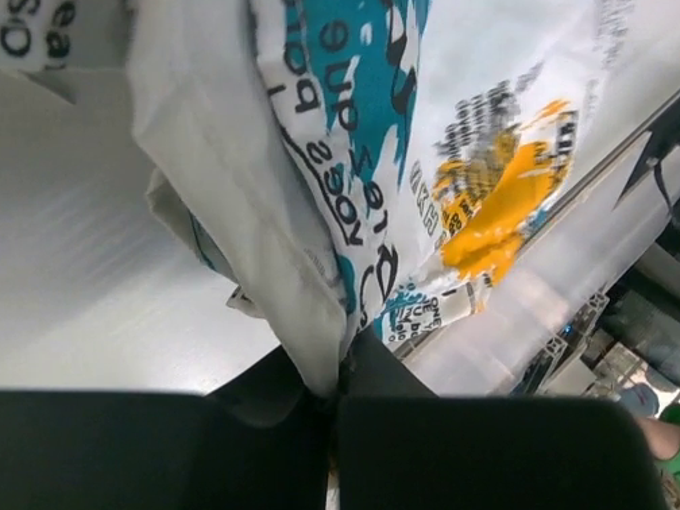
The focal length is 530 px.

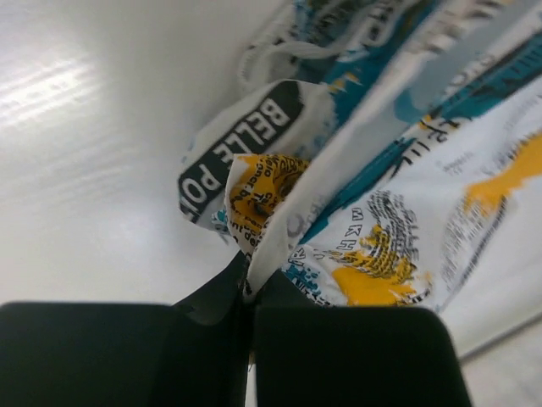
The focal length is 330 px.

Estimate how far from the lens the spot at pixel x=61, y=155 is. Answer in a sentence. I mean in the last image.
The depth at the spot at pixel x=61, y=155 is 17.3 cm.
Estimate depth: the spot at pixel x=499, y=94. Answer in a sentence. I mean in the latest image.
The camera is separated from the spot at pixel x=499, y=94 by 13.5 cm.
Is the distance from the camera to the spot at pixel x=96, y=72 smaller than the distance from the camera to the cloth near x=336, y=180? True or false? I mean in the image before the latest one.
false
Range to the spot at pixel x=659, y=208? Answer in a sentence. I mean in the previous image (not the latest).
Seen from the camera, the spot at pixel x=659, y=208 lies at a depth of 80.3 cm.
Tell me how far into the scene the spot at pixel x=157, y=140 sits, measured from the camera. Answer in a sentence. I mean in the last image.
Along the camera's viewing axis, the spot at pixel x=157, y=140 is 18.5 cm out.
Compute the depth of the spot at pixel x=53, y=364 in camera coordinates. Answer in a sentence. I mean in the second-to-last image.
Looking through the camera, the spot at pixel x=53, y=364 is about 16.6 cm away.
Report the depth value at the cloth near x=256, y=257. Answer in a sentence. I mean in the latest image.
The camera sees the cloth near x=256, y=257 at a depth of 10.6 cm.
